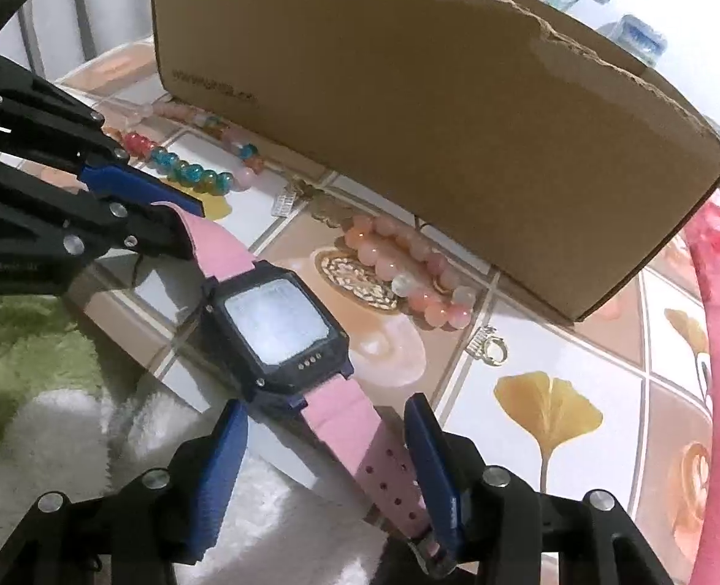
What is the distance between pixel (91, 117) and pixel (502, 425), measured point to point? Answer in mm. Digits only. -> 224
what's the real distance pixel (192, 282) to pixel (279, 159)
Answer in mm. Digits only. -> 97
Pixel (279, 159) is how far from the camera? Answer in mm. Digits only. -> 209
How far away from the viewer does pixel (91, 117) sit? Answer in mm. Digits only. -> 122
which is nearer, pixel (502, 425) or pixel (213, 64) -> pixel (502, 425)
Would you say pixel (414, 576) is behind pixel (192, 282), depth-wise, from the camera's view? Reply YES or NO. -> NO.
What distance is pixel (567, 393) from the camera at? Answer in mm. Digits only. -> 158
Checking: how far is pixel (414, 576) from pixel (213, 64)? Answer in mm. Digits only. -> 283
